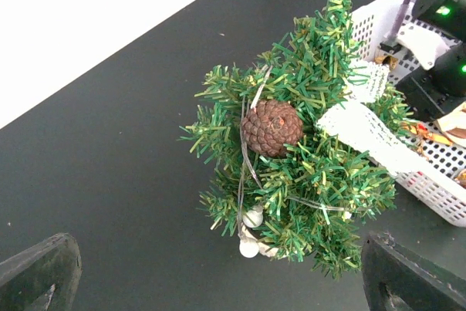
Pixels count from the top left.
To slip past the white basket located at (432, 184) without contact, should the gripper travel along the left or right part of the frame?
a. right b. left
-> b
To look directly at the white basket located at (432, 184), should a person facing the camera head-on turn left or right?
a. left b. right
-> a
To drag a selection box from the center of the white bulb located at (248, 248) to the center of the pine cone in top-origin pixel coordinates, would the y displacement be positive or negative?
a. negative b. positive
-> a
